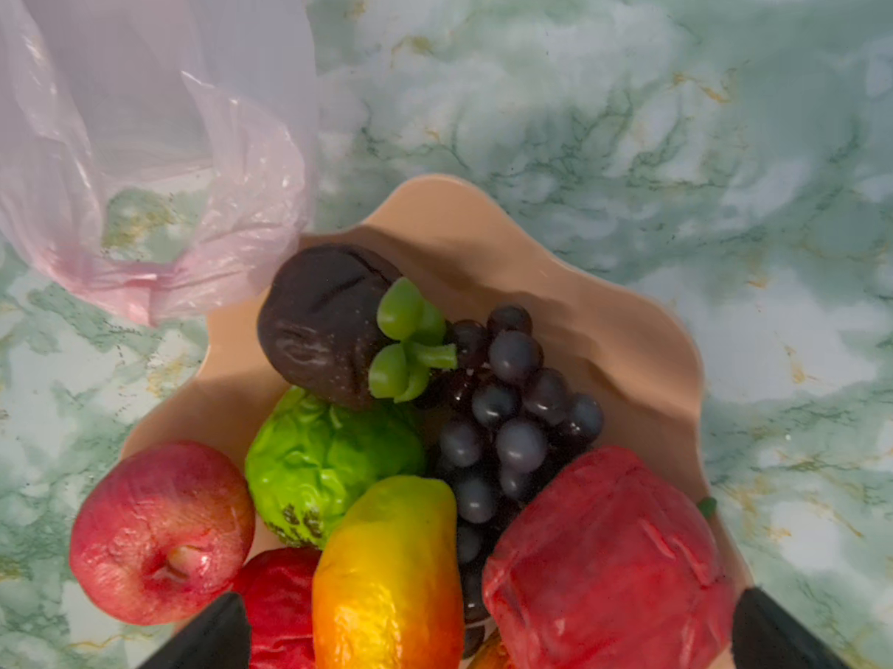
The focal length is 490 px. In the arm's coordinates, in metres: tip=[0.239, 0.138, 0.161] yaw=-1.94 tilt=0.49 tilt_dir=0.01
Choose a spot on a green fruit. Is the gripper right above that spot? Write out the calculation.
Green fruit: pixel (323, 450)
Where the gripper would land: (528, 481)
Offset right in the image ≈ -0.076 m
Offset up in the image ≈ 0.009 m
Image right, in the arm's axes = (cos(yaw), sin(yaw)) = (cos(-1.94), sin(-1.94)) = (-0.361, -0.933)
Image up, in the arm's axes = (-sin(yaw), cos(yaw)) = (0.933, -0.361)
Move = offset right * image right + offset up * image up = -0.076 * (-0.361, -0.933) + 0.009 * (0.933, -0.361) = (0.036, 0.068) m
Target = tip + move = (0.239, 0.138) + (0.036, 0.068) = (0.275, 0.206) m
Length of the move = sqrt(0.036^2 + 0.068^2) = 0.077 m
Lined up (within 0.02 m)? 0.077 >= 0.02, so no
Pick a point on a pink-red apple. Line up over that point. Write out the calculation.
Pink-red apple: pixel (165, 524)
Where the gripper would land: (528, 481)
Offset right in the image ≈ -0.127 m
Offset up in the image ≈ -0.014 m
Image right, in the arm's axes = (cos(yaw), sin(yaw)) = (cos(-1.94), sin(-1.94)) = (-0.361, -0.933)
Image up, in the arm's axes = (-sin(yaw), cos(yaw)) = (0.933, -0.361)
Move = offset right * image right + offset up * image up = -0.127 * (-0.361, -0.933) + (-0.014) * (0.933, -0.361) = (0.033, 0.124) m
Target = tip + move = (0.239, 0.138) + (0.033, 0.124) = (0.272, 0.262) m
Length of the move = sqrt(0.033^2 + 0.124^2) = 0.128 m
Already lined up (within 0.02 m)? 0.128 >= 0.02, so no
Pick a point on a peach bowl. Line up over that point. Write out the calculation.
Peach bowl: pixel (613, 340)
Where the gripper would land: (528, 481)
Offset right in the image ≈ 0.030 m
Offset up in the image ≈ 0.048 m
Image right, in the arm's axes = (cos(yaw), sin(yaw)) = (cos(-1.94), sin(-1.94)) = (-0.361, -0.933)
Image up, in the arm's axes = (-sin(yaw), cos(yaw)) = (0.933, -0.361)
Move = offset right * image right + offset up * image up = 0.030 * (-0.361, -0.933) + 0.048 * (0.933, -0.361) = (0.034, -0.045) m
Target = tip + move = (0.239, 0.138) + (0.034, -0.045) = (0.273, 0.093) m
Length of the move = sqrt(0.034^2 + (-0.045)^2) = 0.056 m
Already lined up (within 0.02 m)? 0.056 >= 0.02, so no
